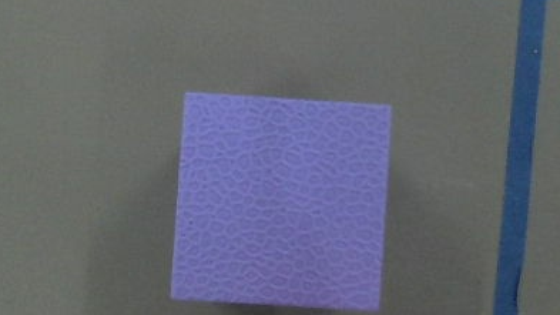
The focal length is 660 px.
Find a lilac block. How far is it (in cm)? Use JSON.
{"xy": [282, 177], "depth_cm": 18.9}
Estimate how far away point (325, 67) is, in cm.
25.5
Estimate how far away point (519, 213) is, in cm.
25.5
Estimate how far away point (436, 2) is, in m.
0.257
